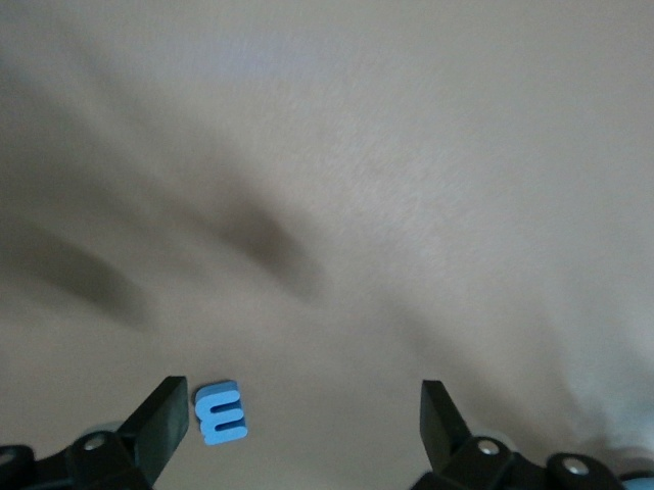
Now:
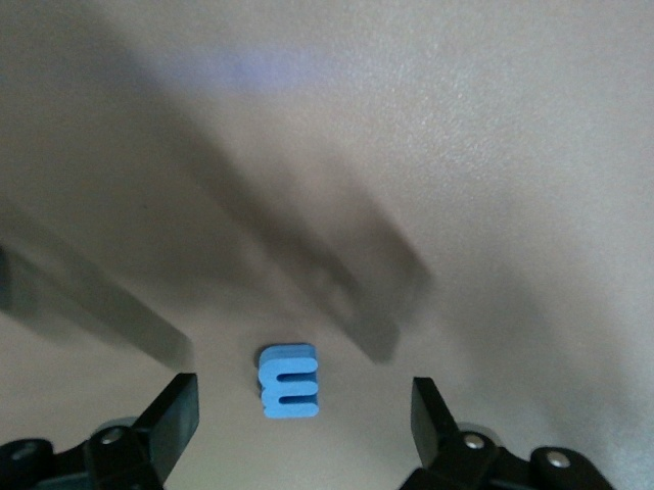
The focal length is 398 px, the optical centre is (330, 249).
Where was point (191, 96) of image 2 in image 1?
[123, 225]
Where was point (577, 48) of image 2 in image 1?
[364, 168]
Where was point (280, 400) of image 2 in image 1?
[216, 428]
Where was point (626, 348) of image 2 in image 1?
[462, 344]
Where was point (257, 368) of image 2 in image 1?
[193, 405]
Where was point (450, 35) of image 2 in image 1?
[284, 170]
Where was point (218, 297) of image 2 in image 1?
[157, 356]
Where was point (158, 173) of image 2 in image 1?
[104, 276]
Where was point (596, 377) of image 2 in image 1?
[448, 368]
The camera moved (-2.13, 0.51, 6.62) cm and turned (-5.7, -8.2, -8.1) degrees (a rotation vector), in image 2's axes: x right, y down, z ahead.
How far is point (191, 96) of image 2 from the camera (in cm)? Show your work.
Match in image 1: (123, 225)
Lens distortion: small
Without the rotation = (123, 225) rotated by (5.7, 8.2, 8.1) degrees = (196, 164)
Parallax in y = 164 − 96 = 68 px
Pixels from centre = 164 − 249 = -85 px
Depth = (focal length × move down − pixels from centre × move ahead) ÷ parallax = (398 × 0.51 − (-85) × 6.62) ÷ 68 = (202.98 − (-562.7)) ÷ 68 = 765.68 ÷ 68 = 11.3 cm
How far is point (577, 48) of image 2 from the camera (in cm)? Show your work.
Match in image 1: (364, 168)
Lens distortion: small
Without the rotation = (364, 168) rotated by (5.7, 8.2, 8.1) degrees = (439, 133)
Parallax in x = 439 − 577 = -138 px
Pixels from centre = 439 − 330 = 109 px
Depth = (focal length × move right − pixels from centre × move ahead) ÷ parallax = (398 × (-2.13) − 109 × 6.62) ÷ (-138) = (-847.74 − 721.58) ÷ (-138) = -1569.32 ÷ (-138) = 11.4 cm
